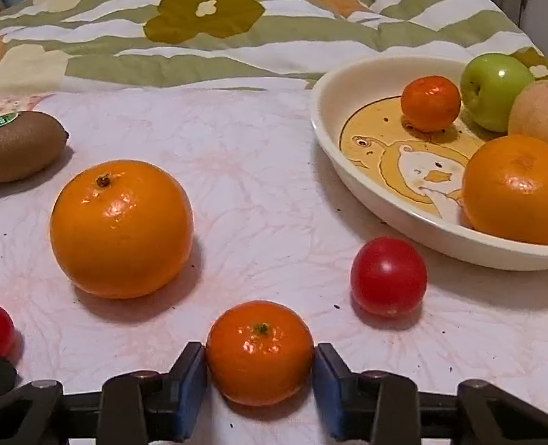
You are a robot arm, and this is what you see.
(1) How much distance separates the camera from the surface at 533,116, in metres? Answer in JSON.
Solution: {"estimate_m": 0.208}
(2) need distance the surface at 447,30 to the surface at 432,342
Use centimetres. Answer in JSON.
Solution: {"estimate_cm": 95.0}
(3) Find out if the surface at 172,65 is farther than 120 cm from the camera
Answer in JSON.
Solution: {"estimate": false}
